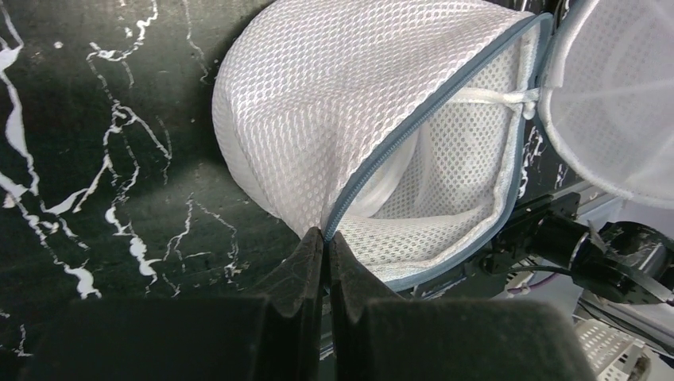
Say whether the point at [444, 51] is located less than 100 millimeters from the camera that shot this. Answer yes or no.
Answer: no
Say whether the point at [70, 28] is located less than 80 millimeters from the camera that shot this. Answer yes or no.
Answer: no
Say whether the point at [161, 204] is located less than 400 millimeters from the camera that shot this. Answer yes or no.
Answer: yes
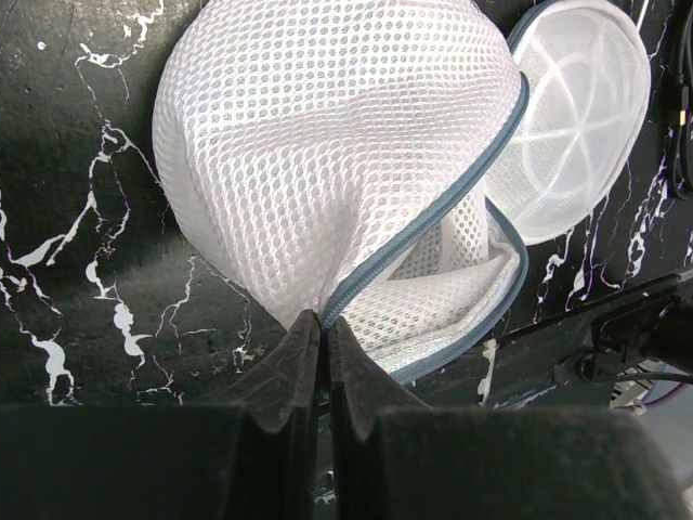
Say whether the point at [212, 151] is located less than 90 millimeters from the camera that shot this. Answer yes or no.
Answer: no
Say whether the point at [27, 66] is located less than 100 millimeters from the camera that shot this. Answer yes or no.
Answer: no
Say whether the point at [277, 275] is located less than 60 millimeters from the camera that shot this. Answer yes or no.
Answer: no
